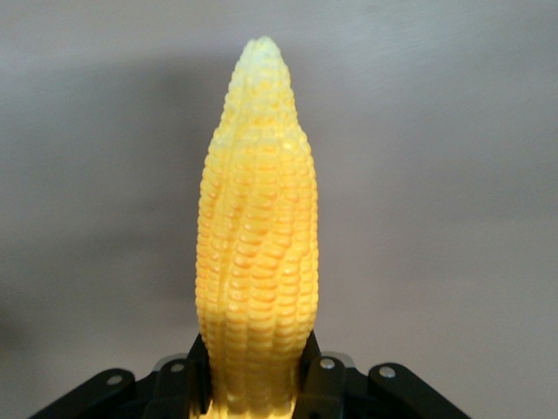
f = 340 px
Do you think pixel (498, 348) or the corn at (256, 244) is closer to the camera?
the corn at (256, 244)
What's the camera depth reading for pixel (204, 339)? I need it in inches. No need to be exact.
5 in
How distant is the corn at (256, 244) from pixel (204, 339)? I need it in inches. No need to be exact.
2 in
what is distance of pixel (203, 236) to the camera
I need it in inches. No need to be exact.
5 in
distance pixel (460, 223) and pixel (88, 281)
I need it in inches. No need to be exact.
13 in
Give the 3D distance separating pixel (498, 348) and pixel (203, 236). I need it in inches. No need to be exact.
14 in
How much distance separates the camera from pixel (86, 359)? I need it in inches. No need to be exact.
14 in
